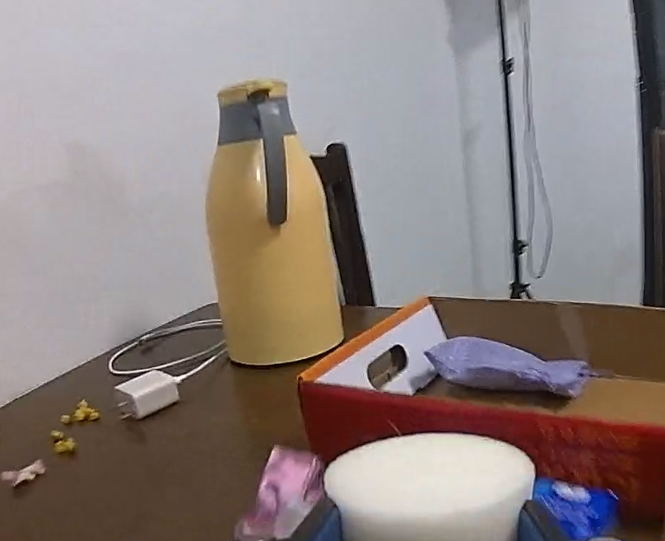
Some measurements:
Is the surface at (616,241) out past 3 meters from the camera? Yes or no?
no
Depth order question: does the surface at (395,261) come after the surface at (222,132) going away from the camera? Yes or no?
yes
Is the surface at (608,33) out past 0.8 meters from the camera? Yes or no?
yes
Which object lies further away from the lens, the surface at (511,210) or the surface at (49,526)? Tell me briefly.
The farther one is the surface at (511,210).
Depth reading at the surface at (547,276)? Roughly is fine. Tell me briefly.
I'd estimate 2.0 meters.
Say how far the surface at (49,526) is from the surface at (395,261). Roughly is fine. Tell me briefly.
Estimated: 1.3 meters.
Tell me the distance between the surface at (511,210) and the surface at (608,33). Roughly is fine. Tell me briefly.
Roughly 0.7 meters in a straight line.
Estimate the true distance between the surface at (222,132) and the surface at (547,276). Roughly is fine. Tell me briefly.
About 1.6 meters.
